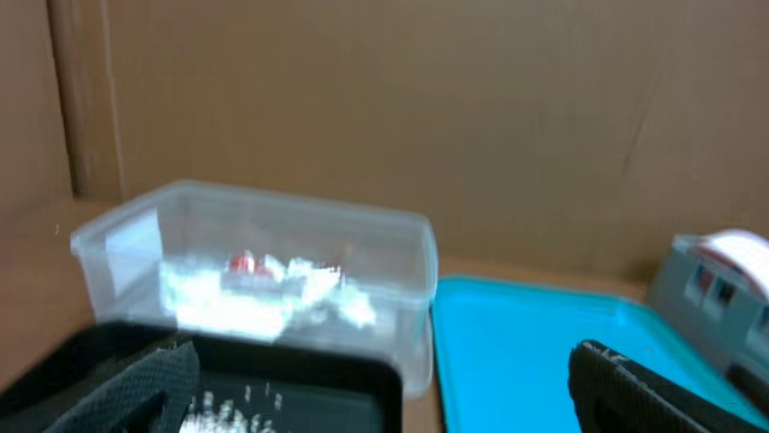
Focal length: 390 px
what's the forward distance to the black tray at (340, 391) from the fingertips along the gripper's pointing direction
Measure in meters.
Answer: 0.169m
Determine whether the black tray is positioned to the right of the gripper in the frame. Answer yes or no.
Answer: no
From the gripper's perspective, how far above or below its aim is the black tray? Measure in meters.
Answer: down 0.215m
